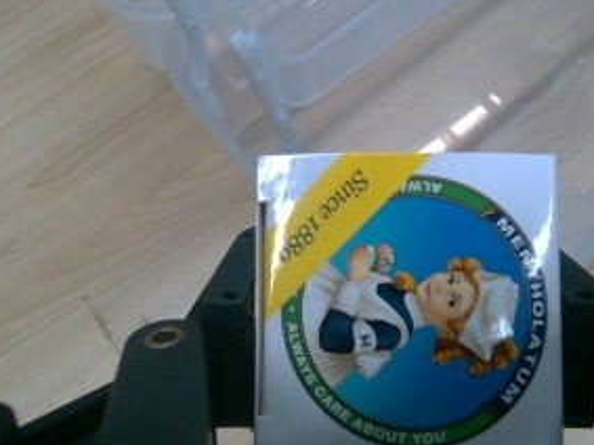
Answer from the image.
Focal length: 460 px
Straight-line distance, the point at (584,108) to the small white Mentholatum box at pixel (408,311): 291 mm.
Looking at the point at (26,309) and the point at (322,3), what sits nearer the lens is the point at (26,309).
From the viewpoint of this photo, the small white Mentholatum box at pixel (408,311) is 70 mm away.
